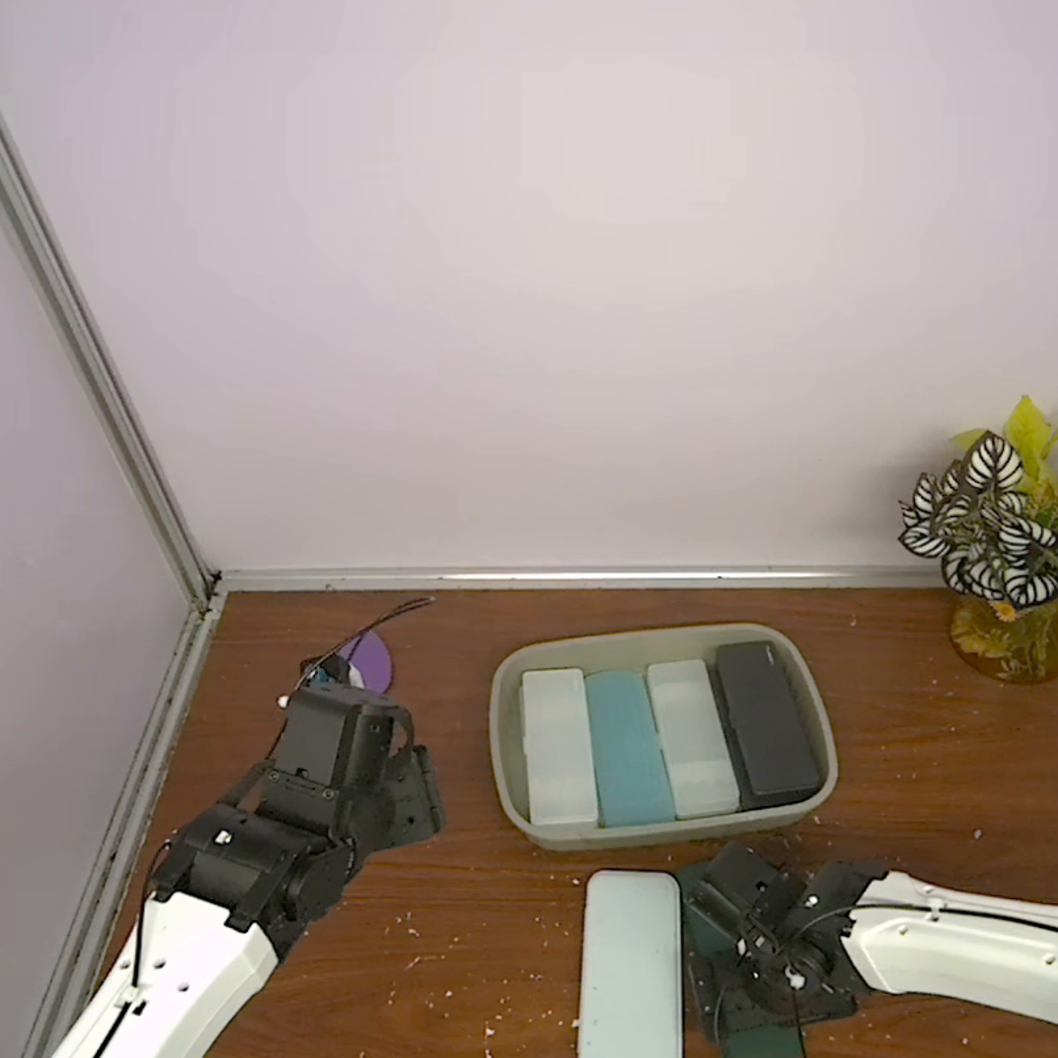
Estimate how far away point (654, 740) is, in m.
1.069
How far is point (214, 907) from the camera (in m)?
0.492
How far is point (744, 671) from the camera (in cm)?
108.2
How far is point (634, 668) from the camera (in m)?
1.115
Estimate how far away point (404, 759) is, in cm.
68.7
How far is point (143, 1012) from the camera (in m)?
0.460
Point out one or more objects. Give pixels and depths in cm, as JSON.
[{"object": "dark grey pencil case", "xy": [773, 752], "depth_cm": 101.0}, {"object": "grey-green plastic storage box", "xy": [689, 729], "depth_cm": 105.6}, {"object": "teal ribbed pencil case", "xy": [630, 767], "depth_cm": 103.5}]
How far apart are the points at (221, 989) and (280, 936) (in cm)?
4.0
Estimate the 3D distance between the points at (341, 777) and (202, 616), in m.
0.771
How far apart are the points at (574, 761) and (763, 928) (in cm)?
35.4
